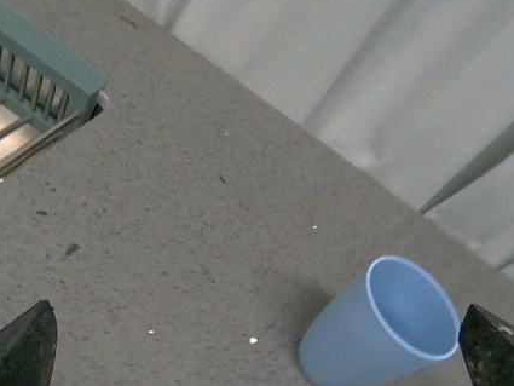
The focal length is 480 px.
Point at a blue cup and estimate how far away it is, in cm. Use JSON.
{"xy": [368, 346], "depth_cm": 31.9}
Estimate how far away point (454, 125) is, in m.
0.538
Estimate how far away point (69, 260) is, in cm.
35.5
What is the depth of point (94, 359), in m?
0.319
